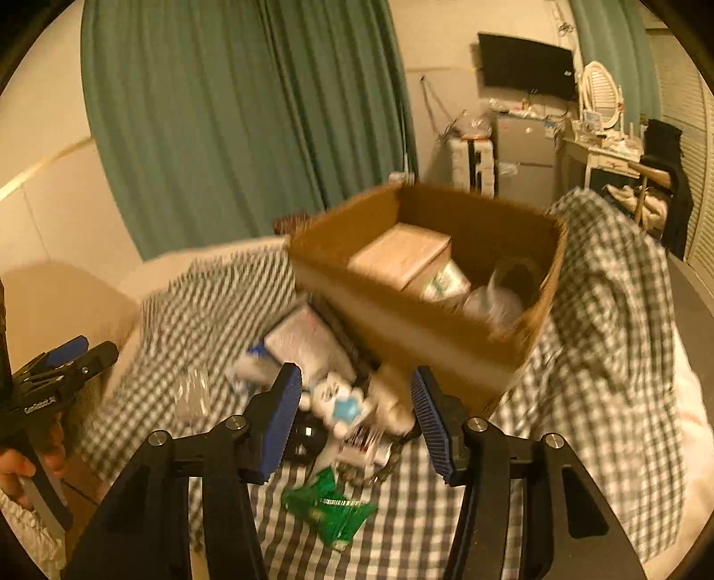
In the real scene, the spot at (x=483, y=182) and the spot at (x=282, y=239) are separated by 1.37 m, point to point.
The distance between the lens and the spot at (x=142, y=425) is 0.28 m.
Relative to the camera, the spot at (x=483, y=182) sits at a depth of 1.44 m.
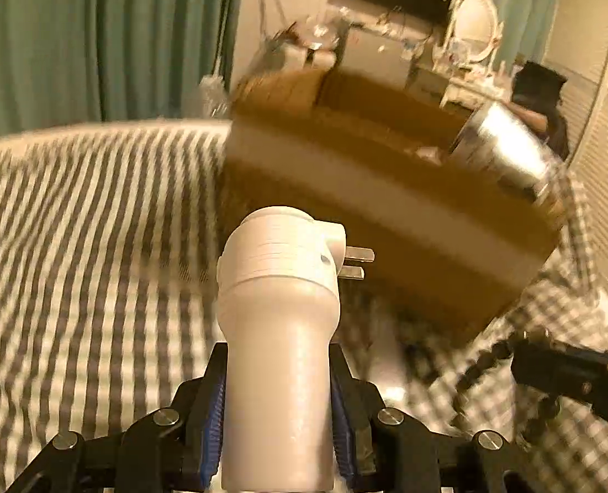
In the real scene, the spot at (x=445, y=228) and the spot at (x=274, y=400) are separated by 0.20 m, point to point.
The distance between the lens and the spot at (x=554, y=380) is 0.11 m.
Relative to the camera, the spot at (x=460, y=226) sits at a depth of 0.23 m.
